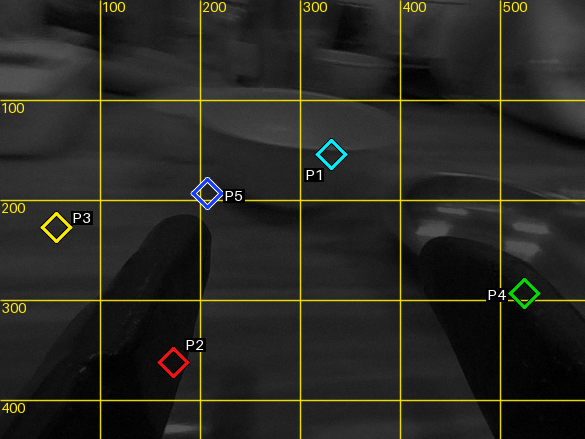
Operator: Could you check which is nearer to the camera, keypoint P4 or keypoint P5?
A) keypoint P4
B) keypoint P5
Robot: A
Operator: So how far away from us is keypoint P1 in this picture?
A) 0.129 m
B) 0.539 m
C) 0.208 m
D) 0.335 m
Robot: C
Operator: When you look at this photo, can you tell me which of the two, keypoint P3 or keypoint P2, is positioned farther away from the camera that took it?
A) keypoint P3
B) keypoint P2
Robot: A
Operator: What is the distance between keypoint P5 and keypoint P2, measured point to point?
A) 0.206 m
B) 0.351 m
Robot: A
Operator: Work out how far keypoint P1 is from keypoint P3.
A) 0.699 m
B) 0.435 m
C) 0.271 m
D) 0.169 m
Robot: D
